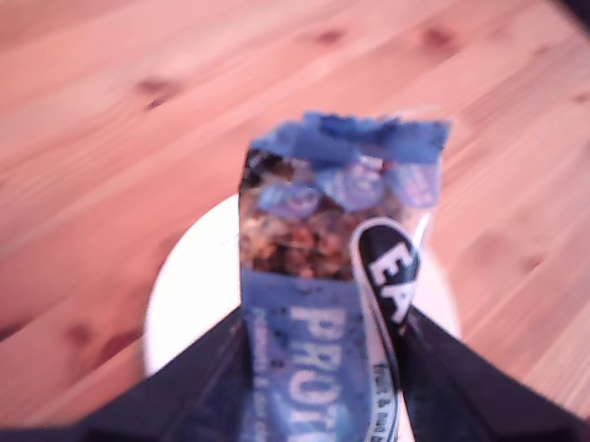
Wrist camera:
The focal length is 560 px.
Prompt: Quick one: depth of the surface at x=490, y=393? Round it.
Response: 0.09 metres

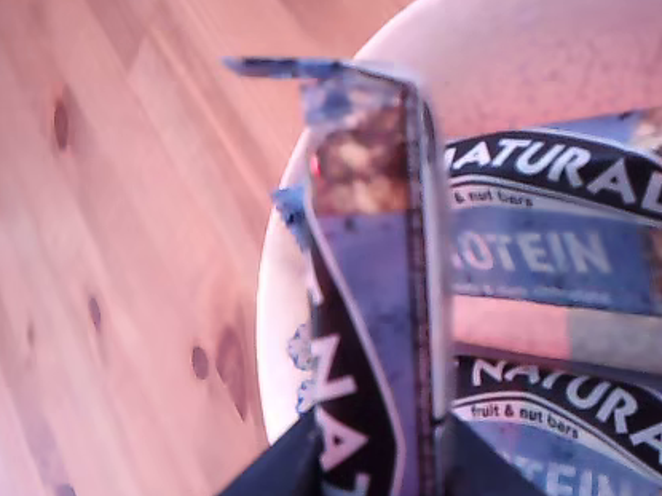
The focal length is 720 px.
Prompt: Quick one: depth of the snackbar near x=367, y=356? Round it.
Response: 0.10 metres

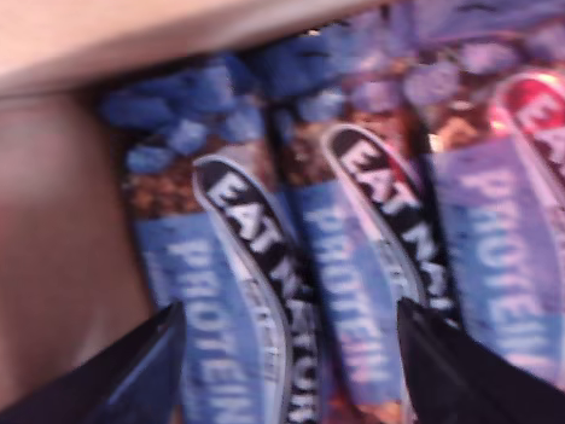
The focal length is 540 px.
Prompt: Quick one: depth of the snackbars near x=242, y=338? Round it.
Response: 0.15 metres

